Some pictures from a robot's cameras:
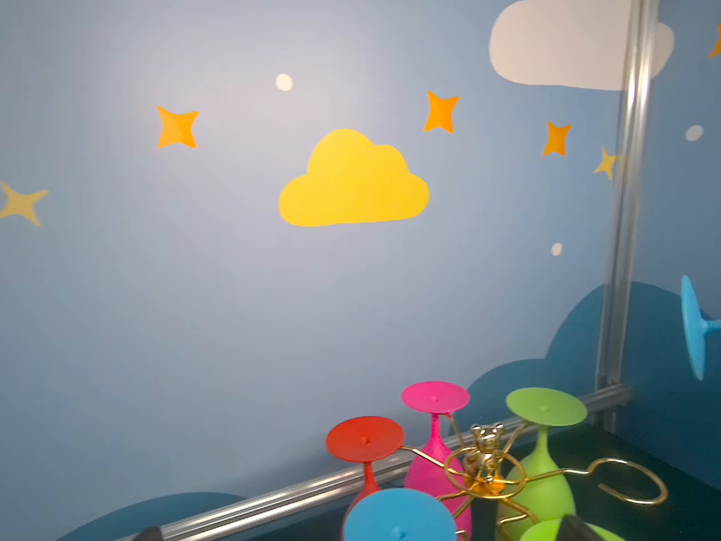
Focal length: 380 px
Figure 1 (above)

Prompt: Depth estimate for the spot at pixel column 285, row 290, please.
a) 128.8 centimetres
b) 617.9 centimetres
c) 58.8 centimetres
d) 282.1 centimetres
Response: c)

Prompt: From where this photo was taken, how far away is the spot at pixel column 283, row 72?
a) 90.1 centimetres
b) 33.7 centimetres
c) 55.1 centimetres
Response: c)

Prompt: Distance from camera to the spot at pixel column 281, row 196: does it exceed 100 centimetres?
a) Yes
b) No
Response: b)

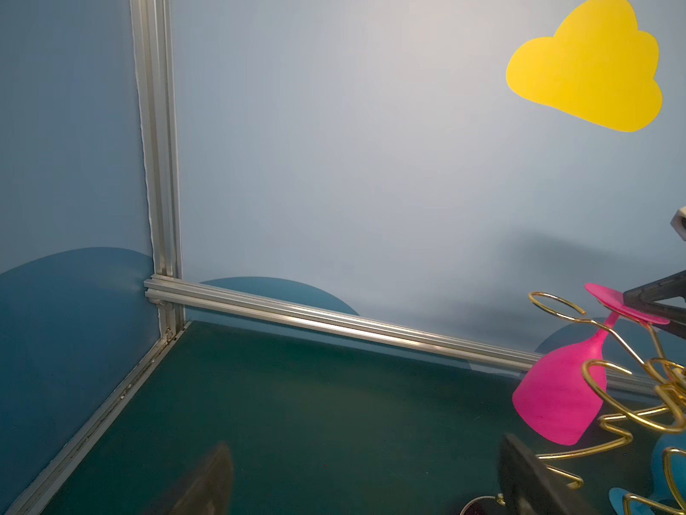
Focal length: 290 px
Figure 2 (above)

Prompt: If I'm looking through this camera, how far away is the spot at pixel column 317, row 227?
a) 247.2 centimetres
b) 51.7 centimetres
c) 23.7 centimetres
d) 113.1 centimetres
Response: b)

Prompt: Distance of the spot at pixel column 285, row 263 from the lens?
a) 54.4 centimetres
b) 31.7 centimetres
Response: a)

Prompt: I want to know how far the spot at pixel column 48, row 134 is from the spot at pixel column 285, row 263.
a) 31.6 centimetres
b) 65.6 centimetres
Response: a)

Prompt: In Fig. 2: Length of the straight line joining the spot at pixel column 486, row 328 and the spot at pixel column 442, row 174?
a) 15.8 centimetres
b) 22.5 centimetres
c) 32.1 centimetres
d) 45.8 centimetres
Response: c)

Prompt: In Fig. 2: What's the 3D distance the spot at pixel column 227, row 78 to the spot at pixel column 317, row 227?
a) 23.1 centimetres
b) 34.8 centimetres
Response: a)

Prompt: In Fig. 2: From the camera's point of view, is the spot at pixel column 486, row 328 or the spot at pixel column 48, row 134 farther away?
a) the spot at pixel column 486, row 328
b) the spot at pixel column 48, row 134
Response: a)

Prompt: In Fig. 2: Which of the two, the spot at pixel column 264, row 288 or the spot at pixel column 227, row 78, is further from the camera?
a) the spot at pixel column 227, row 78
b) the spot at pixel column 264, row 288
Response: b)

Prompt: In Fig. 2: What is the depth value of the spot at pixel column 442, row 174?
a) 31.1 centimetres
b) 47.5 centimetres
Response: b)

